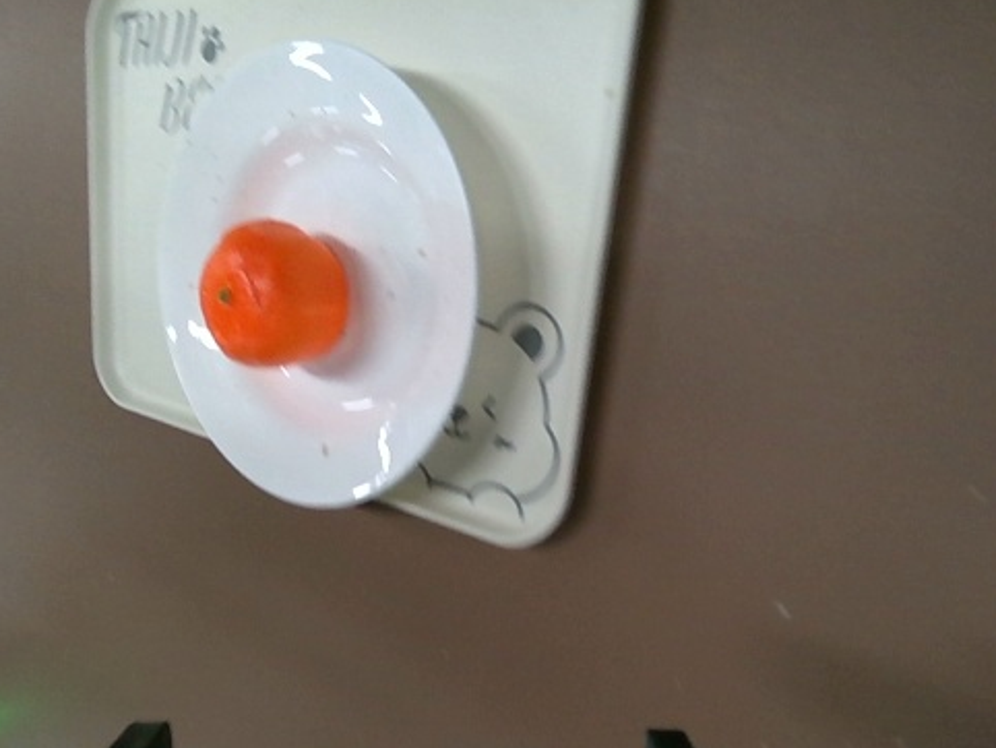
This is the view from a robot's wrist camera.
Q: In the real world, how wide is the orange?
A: 73mm
